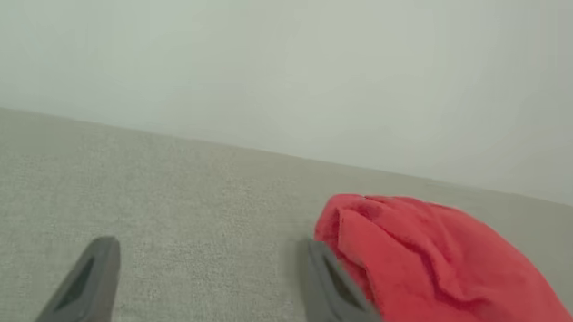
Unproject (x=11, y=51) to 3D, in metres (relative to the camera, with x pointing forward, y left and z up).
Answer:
(0.515, 0.336, 0.141)

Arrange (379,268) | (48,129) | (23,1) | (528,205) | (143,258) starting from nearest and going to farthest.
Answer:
1. (379,268)
2. (143,258)
3. (48,129)
4. (23,1)
5. (528,205)

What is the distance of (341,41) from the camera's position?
64.8 centimetres

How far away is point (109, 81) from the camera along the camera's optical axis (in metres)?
0.57

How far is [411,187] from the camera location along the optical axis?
0.53 meters

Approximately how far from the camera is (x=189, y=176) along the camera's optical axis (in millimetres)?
367

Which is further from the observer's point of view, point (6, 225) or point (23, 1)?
point (23, 1)

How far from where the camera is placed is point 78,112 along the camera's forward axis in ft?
1.88

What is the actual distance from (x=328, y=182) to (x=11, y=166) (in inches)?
11.38

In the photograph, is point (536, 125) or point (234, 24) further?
point (536, 125)

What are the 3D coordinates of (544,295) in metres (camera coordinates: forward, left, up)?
(0.246, -0.132, -0.070)

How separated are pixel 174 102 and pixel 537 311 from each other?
19.65 inches

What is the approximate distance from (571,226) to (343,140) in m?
0.31

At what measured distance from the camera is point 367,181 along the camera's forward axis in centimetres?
49.7

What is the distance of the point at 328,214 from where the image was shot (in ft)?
0.93

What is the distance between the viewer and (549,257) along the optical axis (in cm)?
47.1

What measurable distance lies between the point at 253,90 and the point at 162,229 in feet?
1.25

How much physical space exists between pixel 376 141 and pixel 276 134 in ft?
0.54

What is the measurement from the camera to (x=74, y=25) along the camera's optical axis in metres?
0.53

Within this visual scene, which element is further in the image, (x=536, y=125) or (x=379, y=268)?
(x=536, y=125)

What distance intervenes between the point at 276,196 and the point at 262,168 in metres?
0.06

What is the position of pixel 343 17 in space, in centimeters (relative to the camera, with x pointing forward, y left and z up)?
(63.4, -7.0, 18.3)

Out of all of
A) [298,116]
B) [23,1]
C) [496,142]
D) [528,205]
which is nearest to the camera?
[23,1]
